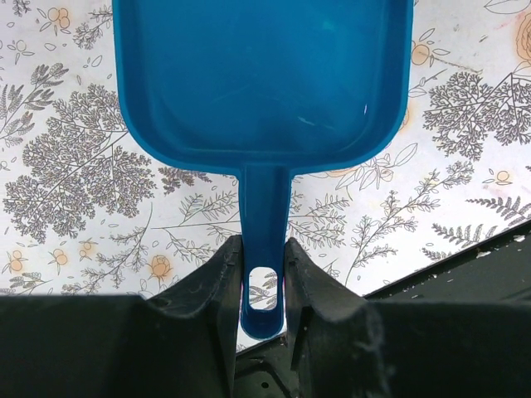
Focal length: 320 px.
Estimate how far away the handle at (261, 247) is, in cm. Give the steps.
Real size ≈ 7.8 cm
Endpoints: (258, 338), (265, 165)
Size in pixels = sqrt((265 - 258)^2 + (338 - 165)^2) = 173 px
Distance = focal length * real size / size in pixels = 320 * 7.8 / 173 = 14.4 cm
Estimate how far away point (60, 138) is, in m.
0.26
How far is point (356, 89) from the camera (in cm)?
15.1
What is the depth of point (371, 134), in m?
0.14
